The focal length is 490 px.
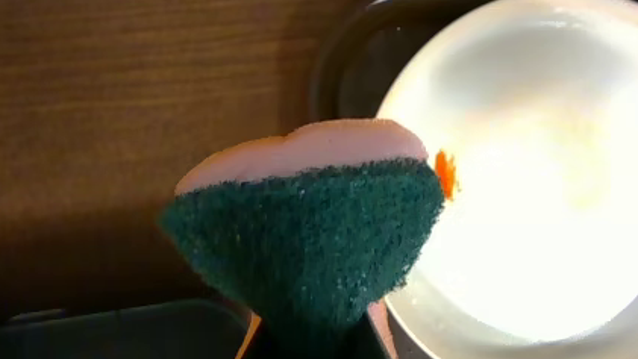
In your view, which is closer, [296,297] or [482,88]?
[296,297]

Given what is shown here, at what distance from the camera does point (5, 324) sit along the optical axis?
0.24 m

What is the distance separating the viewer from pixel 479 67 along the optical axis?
0.768 ft

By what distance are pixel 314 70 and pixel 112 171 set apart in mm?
109

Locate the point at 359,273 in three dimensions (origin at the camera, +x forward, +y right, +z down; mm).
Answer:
(80, 7, 15)

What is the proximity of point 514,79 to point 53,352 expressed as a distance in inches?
10.19

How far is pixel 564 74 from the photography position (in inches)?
9.46

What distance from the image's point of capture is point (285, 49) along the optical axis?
0.24m

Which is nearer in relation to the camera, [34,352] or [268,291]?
[268,291]

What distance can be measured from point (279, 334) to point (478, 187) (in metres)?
0.19

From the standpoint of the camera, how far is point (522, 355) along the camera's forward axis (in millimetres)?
245

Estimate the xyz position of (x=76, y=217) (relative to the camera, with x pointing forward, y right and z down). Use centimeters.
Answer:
(23.8, -11.7, 1.8)

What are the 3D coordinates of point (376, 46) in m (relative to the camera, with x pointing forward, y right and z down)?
(0.238, 0.028, -0.065)

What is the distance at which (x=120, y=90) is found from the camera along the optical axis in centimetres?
23.6

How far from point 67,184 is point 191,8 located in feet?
0.34

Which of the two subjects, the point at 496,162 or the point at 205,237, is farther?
the point at 496,162

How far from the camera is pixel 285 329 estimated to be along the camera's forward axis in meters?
0.08

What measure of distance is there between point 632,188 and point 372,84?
14.3 centimetres

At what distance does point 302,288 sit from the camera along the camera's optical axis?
7.8cm

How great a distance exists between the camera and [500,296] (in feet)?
0.81

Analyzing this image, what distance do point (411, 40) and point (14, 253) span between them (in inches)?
8.61
